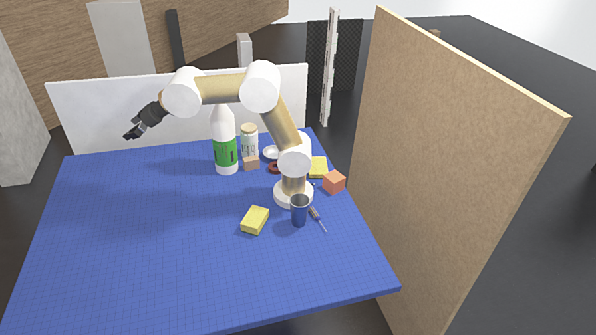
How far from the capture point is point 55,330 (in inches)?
34.32

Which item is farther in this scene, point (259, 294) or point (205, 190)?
point (205, 190)

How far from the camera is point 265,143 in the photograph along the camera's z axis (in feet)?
5.051

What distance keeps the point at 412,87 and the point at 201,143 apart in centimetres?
87.5

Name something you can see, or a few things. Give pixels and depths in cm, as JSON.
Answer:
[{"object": "jar", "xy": [249, 139], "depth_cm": 137.5}, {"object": "box", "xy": [251, 163], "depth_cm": 136.7}, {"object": "bottle", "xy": [223, 139], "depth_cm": 126.0}, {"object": "sponge", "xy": [255, 220], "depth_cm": 113.1}]

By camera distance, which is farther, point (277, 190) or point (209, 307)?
point (277, 190)

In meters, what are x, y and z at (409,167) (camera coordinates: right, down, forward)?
(0.417, -0.001, 1.332)

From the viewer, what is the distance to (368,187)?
67.23 inches

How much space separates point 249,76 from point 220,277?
0.565m

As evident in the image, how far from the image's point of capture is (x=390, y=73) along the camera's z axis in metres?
1.366

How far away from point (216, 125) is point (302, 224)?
45.1 cm

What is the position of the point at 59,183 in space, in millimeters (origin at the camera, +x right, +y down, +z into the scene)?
(-866, 57, 1291)

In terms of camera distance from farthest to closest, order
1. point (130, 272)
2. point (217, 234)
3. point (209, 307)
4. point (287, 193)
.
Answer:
1. point (287, 193)
2. point (217, 234)
3. point (130, 272)
4. point (209, 307)

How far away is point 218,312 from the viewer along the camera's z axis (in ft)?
3.031

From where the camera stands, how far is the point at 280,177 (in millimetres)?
1364

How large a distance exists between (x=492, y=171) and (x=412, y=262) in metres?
0.601

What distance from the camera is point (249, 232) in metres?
1.127

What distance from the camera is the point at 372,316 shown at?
5.714ft
